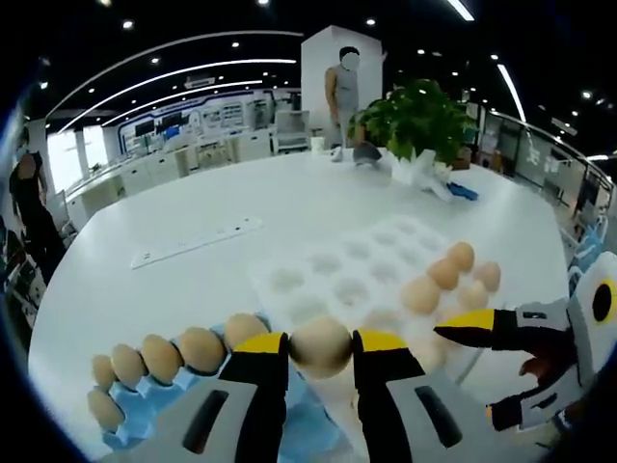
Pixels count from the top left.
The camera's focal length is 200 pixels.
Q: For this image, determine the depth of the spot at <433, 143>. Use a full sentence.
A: The camera is separated from the spot at <433, 143> by 0.449 meters.
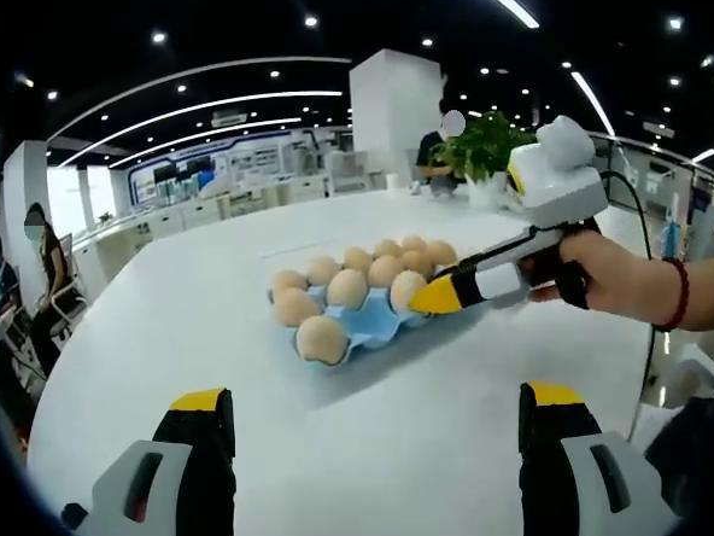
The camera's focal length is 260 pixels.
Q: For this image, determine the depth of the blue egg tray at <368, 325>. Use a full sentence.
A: The camera is separated from the blue egg tray at <368, 325> by 0.234 meters.
